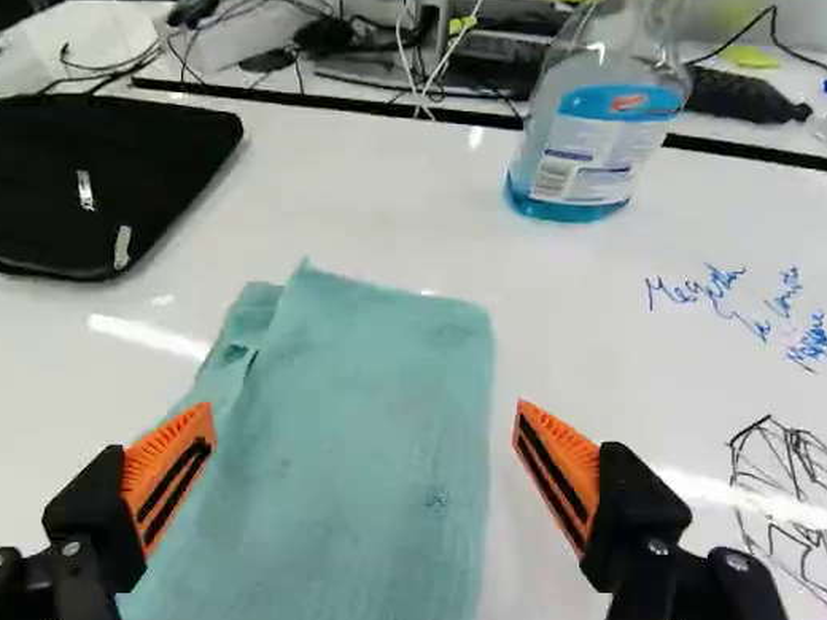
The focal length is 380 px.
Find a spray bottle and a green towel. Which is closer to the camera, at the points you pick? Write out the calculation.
Spray bottle: at (616, 83), depth ≈ 27.2 cm
Green towel: at (315, 568), depth ≈ 18.5 cm
Depths: 18.5 < 27.2
Closer to the camera: green towel
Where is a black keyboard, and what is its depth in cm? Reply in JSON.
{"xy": [506, 65], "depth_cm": 49.9}
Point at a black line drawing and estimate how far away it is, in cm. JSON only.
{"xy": [781, 463], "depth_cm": 22.7}
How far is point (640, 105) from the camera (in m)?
0.280
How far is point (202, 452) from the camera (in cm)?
17.3
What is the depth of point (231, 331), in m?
0.273
